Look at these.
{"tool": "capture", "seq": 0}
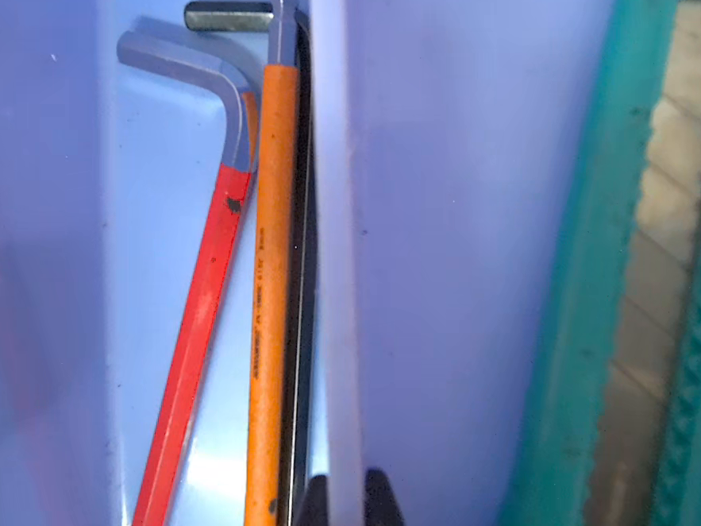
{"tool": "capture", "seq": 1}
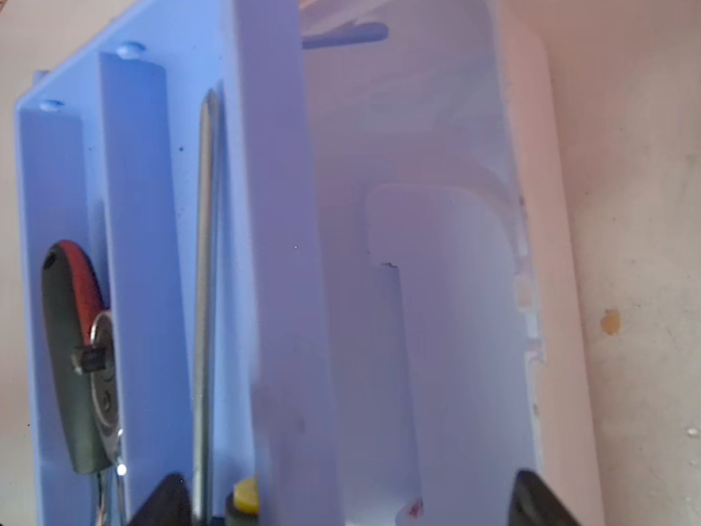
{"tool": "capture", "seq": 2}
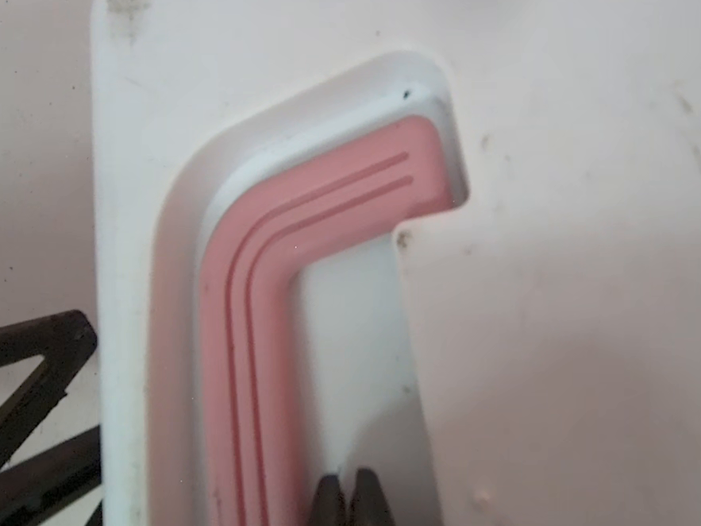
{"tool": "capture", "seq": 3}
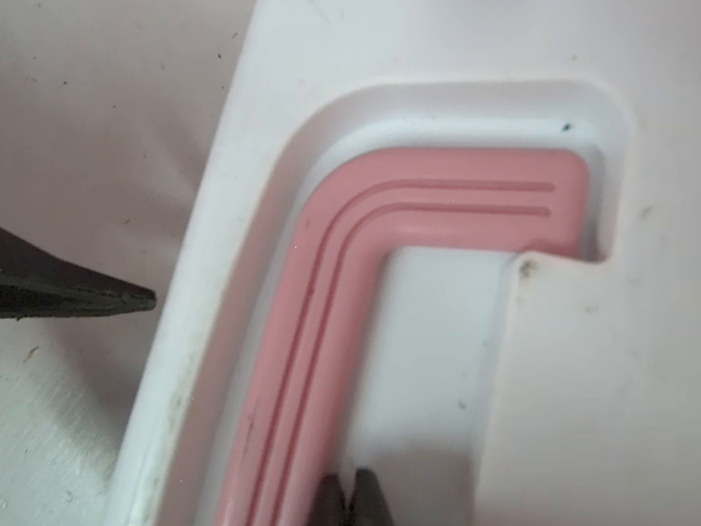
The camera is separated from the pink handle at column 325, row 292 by 103 millimeters.
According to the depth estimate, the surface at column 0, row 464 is 249 millimeters from the camera.
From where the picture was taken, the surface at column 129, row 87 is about 267 millimeters away.
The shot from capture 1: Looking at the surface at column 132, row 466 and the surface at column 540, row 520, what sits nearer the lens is the surface at column 540, row 520.
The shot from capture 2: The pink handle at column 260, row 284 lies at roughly 103 millimeters from the camera.
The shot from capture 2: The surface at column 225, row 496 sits 98 millimeters from the camera.
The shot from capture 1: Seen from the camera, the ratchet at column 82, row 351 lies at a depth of 168 millimeters.
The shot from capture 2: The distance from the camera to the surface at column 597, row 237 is 84 millimeters.
